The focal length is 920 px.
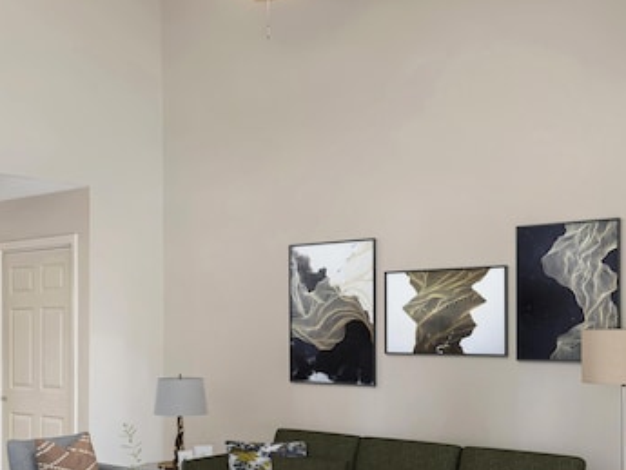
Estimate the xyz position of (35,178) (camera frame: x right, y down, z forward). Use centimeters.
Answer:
(-178, -36, 583)

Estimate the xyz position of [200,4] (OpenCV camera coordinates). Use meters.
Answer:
(-0.79, -1.61, 6.51)

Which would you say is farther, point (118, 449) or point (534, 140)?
point (118, 449)

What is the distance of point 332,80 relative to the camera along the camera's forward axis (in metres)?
5.80

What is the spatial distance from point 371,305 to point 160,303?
70.7 inches

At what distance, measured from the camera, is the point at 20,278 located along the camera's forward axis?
6691 millimetres

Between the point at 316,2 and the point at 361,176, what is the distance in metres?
1.19

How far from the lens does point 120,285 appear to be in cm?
632

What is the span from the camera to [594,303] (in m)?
4.62

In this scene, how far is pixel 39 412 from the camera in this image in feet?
21.3

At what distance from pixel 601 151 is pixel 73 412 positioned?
3801 mm

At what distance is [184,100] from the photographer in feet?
21.5

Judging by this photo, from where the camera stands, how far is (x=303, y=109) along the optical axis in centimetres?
594

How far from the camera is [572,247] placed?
472cm

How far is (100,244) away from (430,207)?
230 cm

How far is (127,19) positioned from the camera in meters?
6.46

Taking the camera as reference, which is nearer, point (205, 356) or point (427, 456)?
point (427, 456)

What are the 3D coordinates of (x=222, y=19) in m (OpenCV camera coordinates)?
(-0.63, -1.48, 6.39)

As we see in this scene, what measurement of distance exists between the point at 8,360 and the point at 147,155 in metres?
1.89

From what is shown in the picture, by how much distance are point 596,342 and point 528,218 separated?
0.96 meters

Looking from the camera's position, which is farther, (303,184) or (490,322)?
(303,184)
